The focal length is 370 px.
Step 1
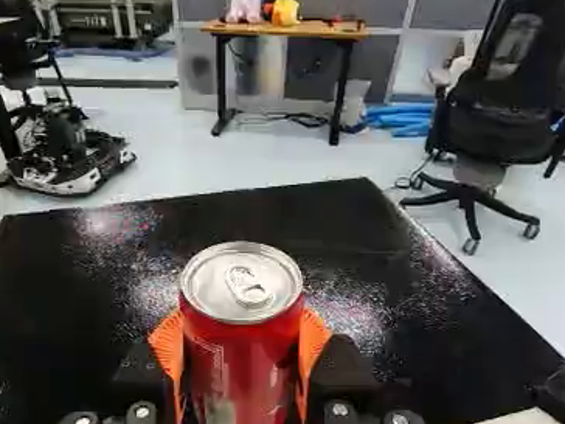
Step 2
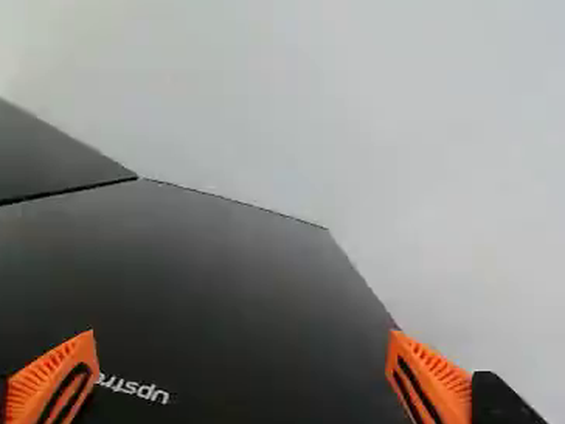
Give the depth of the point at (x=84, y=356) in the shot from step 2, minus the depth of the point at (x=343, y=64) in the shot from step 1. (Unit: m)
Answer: -2.51
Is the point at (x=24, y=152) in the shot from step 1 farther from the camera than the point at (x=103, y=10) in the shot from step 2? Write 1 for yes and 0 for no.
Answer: 1
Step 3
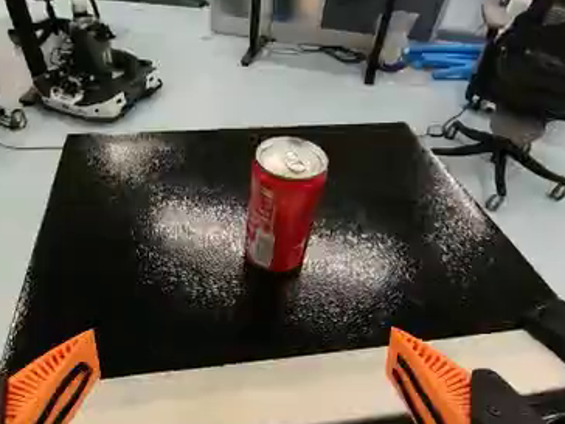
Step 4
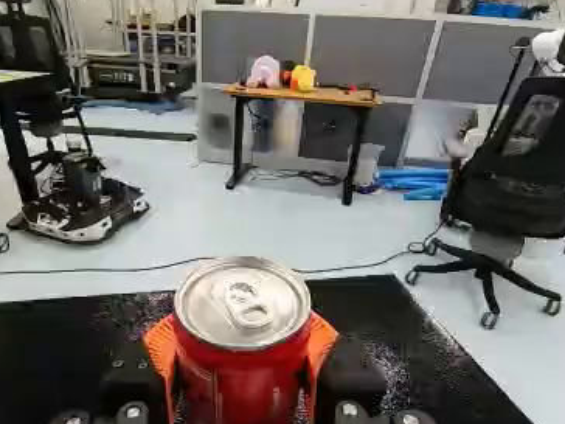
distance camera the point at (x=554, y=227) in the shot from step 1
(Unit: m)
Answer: 2.06
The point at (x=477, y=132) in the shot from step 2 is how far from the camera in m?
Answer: 0.91
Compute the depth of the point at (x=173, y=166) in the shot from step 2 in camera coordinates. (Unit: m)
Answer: 0.89
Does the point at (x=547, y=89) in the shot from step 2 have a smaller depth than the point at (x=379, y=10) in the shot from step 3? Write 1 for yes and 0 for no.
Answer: 1
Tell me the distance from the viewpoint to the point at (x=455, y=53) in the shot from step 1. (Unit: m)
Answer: 3.00
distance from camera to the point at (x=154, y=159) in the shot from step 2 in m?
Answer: 0.88
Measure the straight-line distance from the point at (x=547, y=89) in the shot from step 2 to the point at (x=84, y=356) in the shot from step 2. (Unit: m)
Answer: 1.04
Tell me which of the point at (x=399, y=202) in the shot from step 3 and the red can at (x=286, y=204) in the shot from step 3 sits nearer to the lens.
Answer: red can at (x=286, y=204) in the shot from step 3
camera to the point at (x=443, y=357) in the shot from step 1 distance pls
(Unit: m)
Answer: 0.28
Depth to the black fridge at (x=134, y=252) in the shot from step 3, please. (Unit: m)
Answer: 0.33
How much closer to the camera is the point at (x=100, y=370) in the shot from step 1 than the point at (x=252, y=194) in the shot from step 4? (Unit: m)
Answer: 2.53
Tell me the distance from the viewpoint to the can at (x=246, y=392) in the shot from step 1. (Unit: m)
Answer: 0.16
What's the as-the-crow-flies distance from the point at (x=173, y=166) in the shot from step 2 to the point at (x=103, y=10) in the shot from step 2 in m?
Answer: 0.37
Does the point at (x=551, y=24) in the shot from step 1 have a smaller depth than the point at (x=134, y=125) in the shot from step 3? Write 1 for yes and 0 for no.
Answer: 1
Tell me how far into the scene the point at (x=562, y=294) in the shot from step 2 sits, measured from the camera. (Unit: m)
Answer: 0.96
